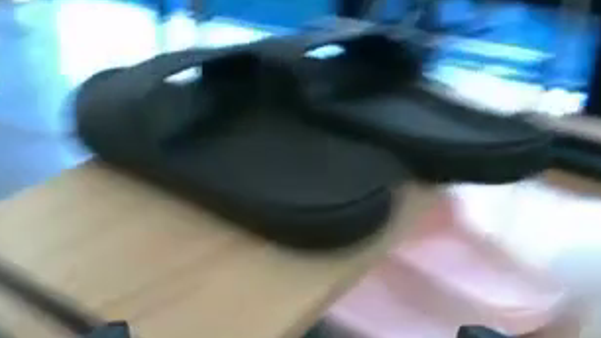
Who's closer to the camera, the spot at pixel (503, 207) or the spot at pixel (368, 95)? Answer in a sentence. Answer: From the camera's viewpoint, the closer of the spot at pixel (503, 207) and the spot at pixel (368, 95) is the spot at pixel (368, 95).
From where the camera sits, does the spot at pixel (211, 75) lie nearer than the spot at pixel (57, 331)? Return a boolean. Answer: False
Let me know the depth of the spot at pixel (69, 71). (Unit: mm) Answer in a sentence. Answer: The spot at pixel (69, 71) appears at a camera distance of 3905 mm.
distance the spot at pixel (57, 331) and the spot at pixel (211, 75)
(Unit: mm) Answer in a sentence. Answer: The direct distance between the spot at pixel (57, 331) and the spot at pixel (211, 75) works out to 208 mm.
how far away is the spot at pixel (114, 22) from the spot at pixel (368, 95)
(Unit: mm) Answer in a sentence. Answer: The direct distance between the spot at pixel (368, 95) and the spot at pixel (114, 22) works out to 4699 mm.
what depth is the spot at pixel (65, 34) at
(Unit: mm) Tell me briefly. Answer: The depth of the spot at pixel (65, 34) is 4544 mm.
